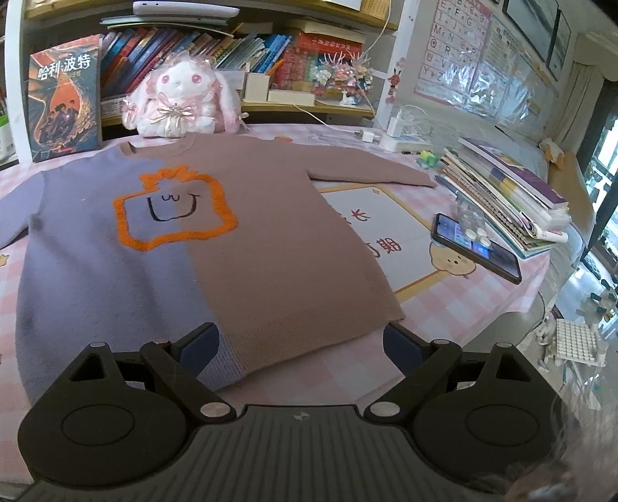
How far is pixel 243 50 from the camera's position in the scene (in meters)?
0.550

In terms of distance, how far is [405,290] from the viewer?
28.8 cm

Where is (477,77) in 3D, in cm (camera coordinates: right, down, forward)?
(103.3, -104.3, 118.4)

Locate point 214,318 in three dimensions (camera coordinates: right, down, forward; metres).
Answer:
(-0.066, 0.048, 0.216)

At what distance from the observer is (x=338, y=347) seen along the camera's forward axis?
0.732 feet

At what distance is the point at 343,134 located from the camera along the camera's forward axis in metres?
0.648

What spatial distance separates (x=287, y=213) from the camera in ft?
1.111

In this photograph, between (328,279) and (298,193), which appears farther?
(298,193)

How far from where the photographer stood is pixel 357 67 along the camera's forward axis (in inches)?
26.11

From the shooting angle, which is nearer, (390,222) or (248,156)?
(390,222)

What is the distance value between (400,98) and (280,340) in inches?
47.39

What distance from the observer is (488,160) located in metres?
0.440

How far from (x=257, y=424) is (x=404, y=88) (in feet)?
4.408

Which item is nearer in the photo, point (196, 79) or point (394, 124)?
point (196, 79)

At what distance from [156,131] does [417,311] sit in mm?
520

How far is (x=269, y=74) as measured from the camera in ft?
1.908

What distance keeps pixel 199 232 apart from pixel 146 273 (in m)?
0.076

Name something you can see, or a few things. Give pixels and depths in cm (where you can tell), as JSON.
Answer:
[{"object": "phone", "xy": [475, 247], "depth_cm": 36.0}, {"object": "pink checked table cover", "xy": [444, 309], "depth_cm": 27.6}, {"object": "book", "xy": [65, 100]}, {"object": "two-tone sweater", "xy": [239, 239], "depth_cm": 29.2}, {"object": "plush rabbit", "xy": [177, 96], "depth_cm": 43.6}]
